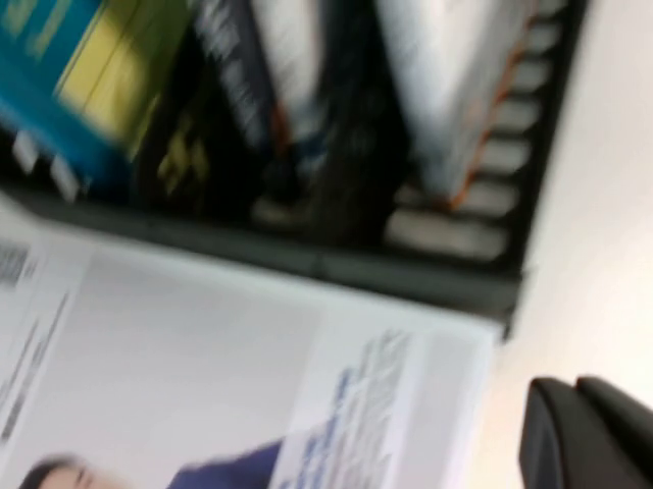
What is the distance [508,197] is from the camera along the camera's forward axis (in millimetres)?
322

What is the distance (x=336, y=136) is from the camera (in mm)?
249

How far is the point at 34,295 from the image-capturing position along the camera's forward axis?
0.321 metres

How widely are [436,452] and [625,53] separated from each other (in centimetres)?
24.4

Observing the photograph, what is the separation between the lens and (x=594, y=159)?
0.329 metres

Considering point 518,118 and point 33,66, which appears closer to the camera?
point 33,66

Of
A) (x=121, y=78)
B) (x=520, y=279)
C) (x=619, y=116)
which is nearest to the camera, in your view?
(x=520, y=279)

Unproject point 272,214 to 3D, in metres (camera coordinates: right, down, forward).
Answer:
(-0.029, -0.024, 0.344)

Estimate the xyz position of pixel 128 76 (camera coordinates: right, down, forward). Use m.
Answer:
(-0.091, -0.084, 0.288)

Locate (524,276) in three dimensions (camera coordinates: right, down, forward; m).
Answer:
(0.072, 0.007, 0.223)

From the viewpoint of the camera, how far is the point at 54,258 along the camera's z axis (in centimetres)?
32.4

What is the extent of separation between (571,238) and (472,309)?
95 mm

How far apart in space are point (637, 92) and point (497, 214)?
0.342ft

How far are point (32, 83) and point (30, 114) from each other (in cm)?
1.2

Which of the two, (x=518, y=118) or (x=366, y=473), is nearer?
(x=366, y=473)

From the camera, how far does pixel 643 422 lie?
9.6 cm

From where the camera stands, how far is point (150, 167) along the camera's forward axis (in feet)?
0.906

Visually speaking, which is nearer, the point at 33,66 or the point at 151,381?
the point at 33,66

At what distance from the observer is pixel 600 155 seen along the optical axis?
32.9 centimetres

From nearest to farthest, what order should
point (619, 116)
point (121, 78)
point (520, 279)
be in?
point (520, 279), point (121, 78), point (619, 116)

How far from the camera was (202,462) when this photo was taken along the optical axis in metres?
0.275

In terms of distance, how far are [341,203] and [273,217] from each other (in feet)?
0.296

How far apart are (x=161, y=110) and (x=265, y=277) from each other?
0.291 feet
